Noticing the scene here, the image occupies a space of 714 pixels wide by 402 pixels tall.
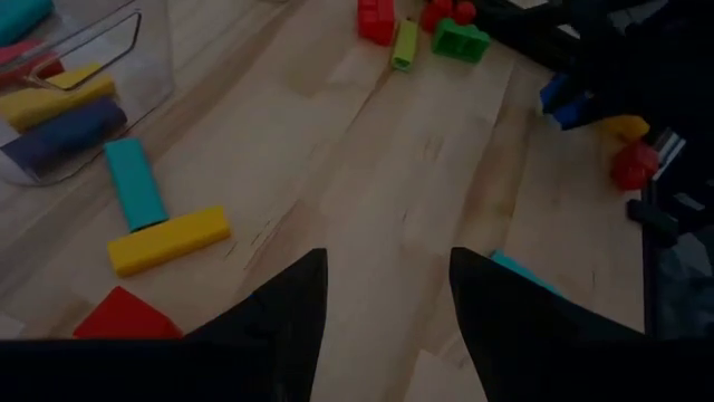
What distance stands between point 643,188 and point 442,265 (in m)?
0.304

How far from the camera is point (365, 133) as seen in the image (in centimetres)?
35.7

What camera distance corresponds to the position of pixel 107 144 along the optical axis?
0.267 m

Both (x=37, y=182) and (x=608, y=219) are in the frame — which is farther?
(x=608, y=219)

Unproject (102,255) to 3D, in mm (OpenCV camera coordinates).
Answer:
(-175, 34, 243)

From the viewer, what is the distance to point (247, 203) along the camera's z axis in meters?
0.289

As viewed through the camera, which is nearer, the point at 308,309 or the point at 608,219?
the point at 308,309

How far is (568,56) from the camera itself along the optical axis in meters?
0.496

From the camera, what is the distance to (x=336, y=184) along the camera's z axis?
1.050 ft

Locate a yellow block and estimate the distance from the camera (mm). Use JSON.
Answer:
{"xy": [171, 239], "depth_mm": 245}

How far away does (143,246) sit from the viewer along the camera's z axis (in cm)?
23.9

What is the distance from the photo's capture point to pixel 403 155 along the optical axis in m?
0.356

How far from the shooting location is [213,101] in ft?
1.073

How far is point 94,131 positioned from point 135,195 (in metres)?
0.066

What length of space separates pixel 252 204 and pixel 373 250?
0.104 metres

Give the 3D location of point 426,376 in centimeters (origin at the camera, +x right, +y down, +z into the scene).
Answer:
(4.9, 12.5, 26.1)

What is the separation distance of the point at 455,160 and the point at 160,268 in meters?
0.282

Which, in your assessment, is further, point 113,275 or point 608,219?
point 608,219
